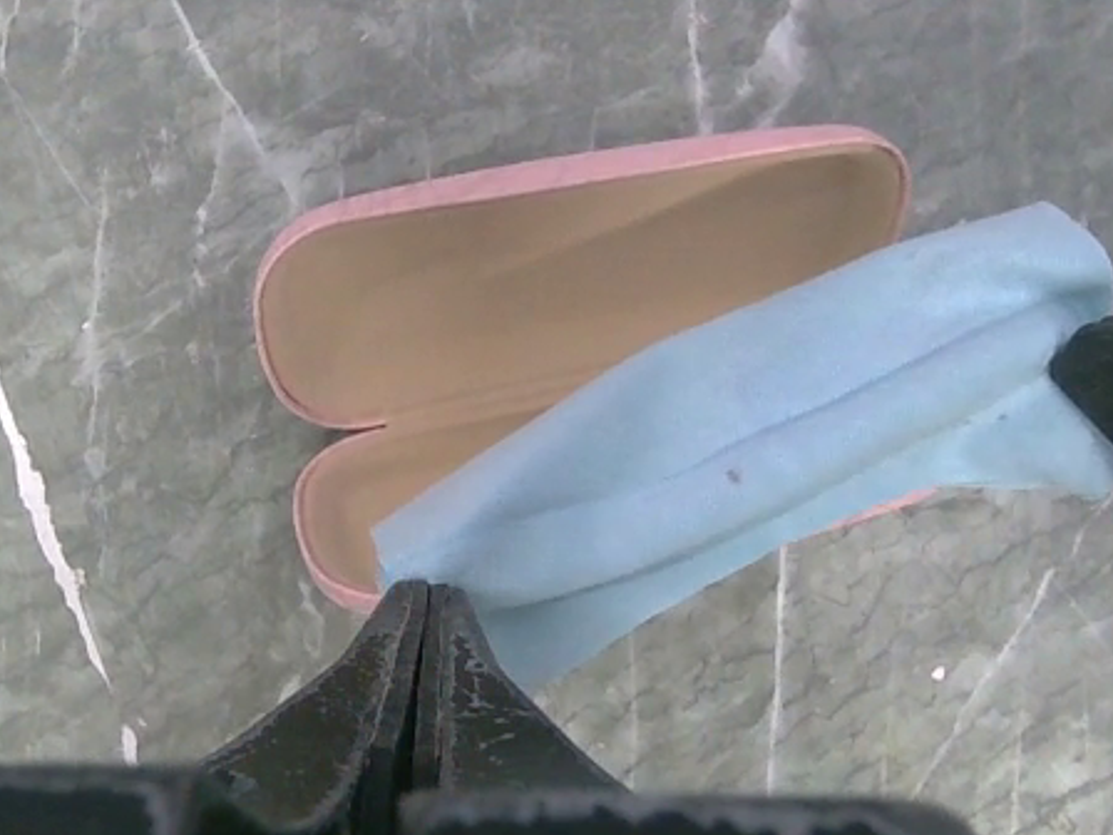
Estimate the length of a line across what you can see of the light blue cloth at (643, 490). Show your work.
Actual size ~ 11.8 cm
Edge pixels: (384, 578), (1055, 351)
Apparent size = sqrt((1055 - 384)**2 + (578 - 351)**2) = 708 px
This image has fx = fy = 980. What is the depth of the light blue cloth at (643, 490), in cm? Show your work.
Depth = focal length * actual size / apparent size = 980 * 11.8 / 708 = 16.3 cm
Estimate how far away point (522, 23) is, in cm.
26.4
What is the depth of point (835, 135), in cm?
22.3
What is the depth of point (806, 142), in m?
0.22
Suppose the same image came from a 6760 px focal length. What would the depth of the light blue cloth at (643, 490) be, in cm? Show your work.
Depth = focal length * actual size / apparent size = 6760 * 11.8 / 708 = 112.7 cm
